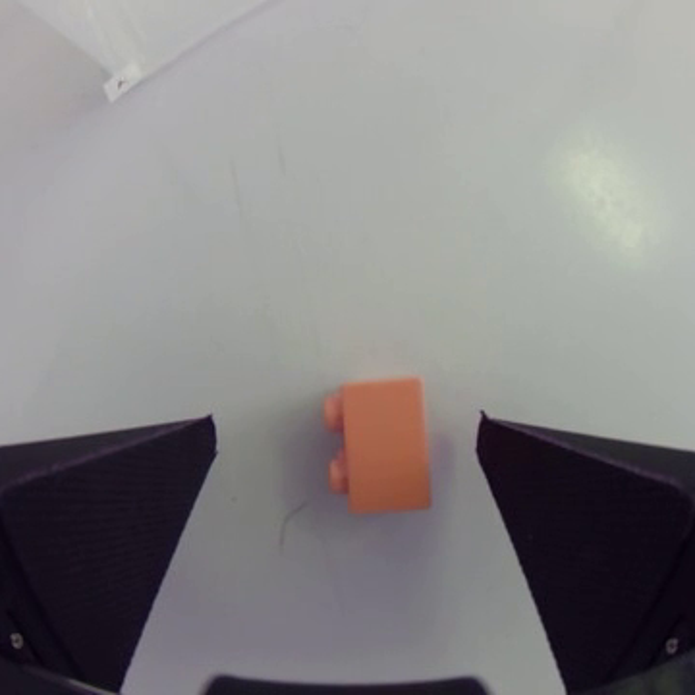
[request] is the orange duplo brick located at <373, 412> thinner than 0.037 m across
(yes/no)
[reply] Yes.
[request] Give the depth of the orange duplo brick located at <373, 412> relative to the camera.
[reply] Approximately 9.8 cm.
